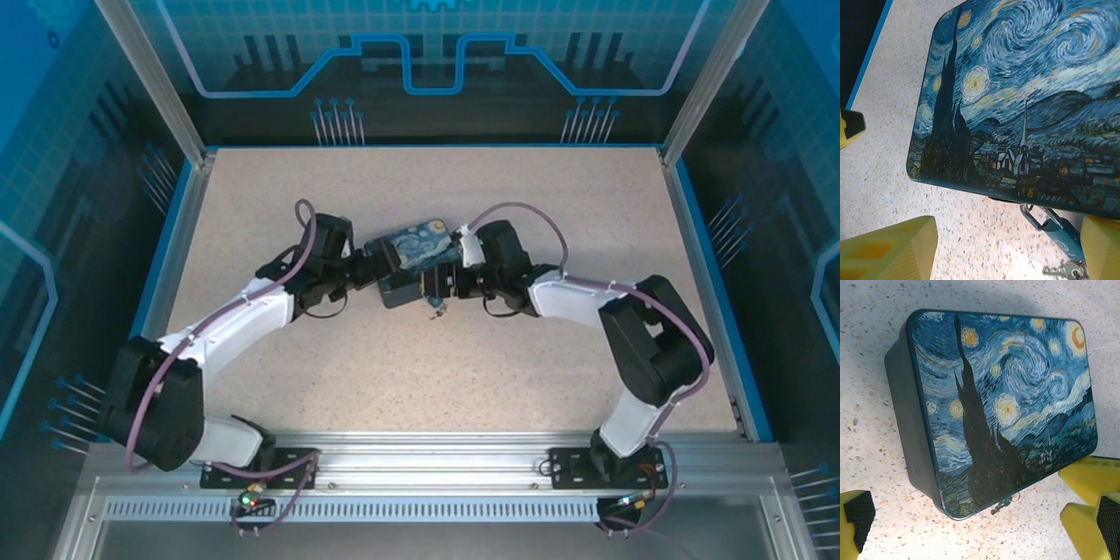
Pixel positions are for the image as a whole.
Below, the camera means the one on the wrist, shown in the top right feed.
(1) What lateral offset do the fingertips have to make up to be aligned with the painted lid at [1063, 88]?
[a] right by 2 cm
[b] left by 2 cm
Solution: a
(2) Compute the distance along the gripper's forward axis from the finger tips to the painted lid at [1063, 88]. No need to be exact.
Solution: 3 cm
